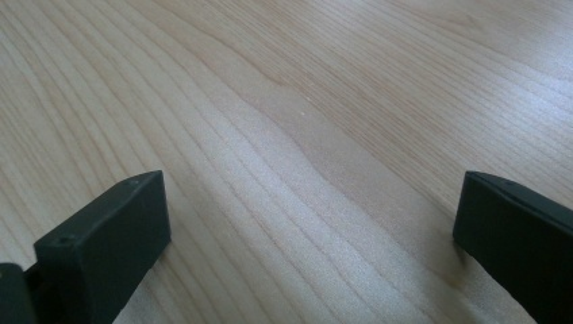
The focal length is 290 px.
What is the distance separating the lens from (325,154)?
0.109 meters

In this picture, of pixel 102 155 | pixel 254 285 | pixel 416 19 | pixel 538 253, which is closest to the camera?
pixel 538 253

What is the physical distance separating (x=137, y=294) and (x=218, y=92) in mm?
79

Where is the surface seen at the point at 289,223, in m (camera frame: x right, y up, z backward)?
(0.001, -0.020, -0.097)

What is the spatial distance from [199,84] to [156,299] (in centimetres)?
8.3

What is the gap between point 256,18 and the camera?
14.3 centimetres

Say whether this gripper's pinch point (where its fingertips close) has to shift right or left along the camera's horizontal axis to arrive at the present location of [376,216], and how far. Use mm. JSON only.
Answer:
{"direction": "right", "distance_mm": 21}

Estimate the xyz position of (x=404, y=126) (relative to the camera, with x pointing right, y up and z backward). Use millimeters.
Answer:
(47, 14, -115)

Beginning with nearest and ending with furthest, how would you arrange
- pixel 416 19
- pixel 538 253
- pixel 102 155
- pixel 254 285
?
pixel 538 253
pixel 254 285
pixel 102 155
pixel 416 19

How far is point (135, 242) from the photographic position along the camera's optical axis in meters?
0.069

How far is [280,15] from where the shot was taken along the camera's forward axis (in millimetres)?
144

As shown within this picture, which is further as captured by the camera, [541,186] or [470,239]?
[541,186]

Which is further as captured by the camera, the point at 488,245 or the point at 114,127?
the point at 114,127

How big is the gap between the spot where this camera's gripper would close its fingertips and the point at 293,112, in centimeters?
2.7

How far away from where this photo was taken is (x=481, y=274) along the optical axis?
90 millimetres

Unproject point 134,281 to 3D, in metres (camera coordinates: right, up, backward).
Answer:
(-0.036, -0.029, -0.069)

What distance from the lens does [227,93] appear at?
12.2 cm

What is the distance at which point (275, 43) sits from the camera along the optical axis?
135mm

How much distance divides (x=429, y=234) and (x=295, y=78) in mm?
79

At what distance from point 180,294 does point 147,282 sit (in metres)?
0.011

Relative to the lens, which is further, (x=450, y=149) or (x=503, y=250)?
(x=450, y=149)

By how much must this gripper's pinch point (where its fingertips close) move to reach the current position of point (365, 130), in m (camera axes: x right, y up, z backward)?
(0.022, 0.019, -0.002)

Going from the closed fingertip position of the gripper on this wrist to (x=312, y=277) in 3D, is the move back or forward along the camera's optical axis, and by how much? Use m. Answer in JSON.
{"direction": "back", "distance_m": 0.022}

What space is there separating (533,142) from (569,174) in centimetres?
1.6

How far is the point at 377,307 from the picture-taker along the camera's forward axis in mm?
86

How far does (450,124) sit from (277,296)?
9.1cm

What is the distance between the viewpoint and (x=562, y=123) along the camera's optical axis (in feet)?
0.379
